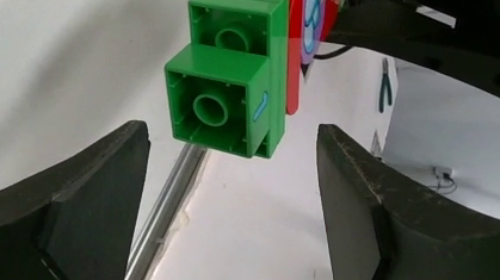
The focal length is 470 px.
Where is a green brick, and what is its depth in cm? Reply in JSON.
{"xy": [217, 87], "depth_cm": 16.1}
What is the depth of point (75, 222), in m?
0.090
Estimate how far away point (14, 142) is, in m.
0.276
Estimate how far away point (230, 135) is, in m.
0.168
